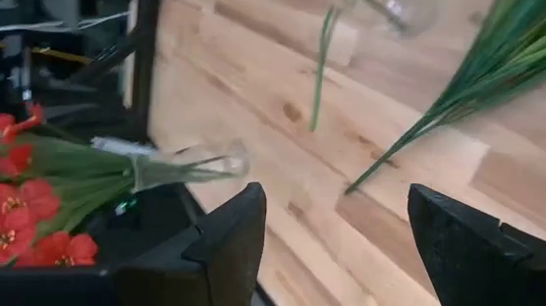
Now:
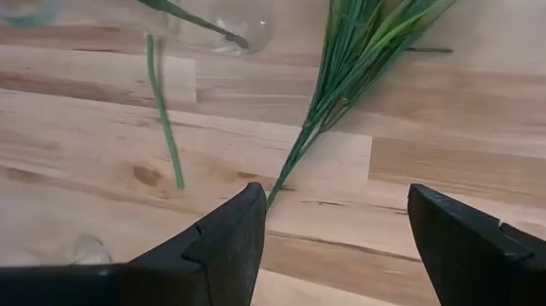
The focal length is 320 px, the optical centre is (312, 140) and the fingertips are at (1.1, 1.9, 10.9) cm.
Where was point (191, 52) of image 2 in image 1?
[358, 24]
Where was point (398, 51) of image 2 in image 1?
out of view
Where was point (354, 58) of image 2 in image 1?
[498, 65]
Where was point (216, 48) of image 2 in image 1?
[378, 26]
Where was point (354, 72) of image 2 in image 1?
[490, 79]
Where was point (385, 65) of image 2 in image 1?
[527, 81]
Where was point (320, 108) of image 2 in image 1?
[445, 102]
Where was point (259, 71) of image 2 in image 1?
[406, 54]
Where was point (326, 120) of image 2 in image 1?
[448, 115]
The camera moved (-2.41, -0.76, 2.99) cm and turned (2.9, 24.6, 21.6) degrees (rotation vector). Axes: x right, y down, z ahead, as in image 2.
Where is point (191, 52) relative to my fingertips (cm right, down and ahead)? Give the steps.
Same point in image 1: (358, 24)
Lens distortion: small, but there's too little parallax to triangulate reliably
Depth by eye ≈ 24.7 cm
Right of the camera ≈ -9.5 cm
Down from the camera ≈ -6.8 cm
Offset = (right, down, depth) − fingertips = (-9.5, -6.8, 24.7) − (1.1, 1.9, 10.9) = (-10.6, -8.7, 13.8) cm
Between the fingers? no
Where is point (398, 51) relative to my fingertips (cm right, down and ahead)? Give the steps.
Same point in image 1: out of view, so can't triangulate
Depth by eye ≈ 19.4 cm
Right of the camera = (x − centre x) × depth / focal length = (398 − 312) × 19.4 / 320 = 5.2 cm
Down from the camera = (y − centre y) × depth / focal length = (51 − 140) × 19.4 / 320 = -5.4 cm
Offset = (right, down, depth) − fingertips = (5.2, -5.4, 19.4) − (1.1, 1.9, 10.9) = (4.1, -7.3, 8.5) cm
Between the fingers? no
